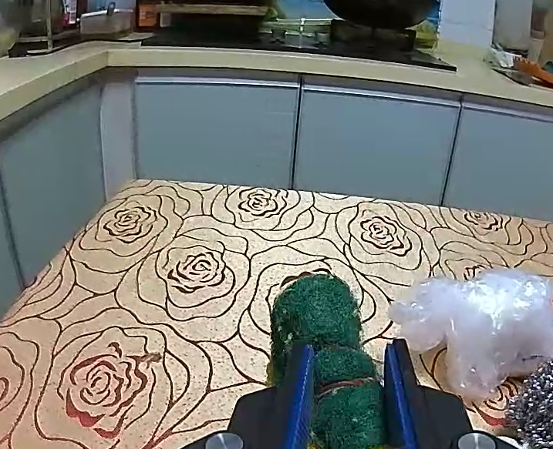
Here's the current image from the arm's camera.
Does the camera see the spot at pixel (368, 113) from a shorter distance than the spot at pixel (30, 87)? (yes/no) no
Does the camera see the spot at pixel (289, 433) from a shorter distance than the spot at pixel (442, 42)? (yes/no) yes
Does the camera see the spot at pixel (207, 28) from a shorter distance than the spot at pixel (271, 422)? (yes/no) no
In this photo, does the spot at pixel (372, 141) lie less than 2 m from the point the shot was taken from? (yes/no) yes
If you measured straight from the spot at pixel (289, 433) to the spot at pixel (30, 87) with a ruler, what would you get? 0.714 m
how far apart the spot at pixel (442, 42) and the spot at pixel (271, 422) 1.590 m
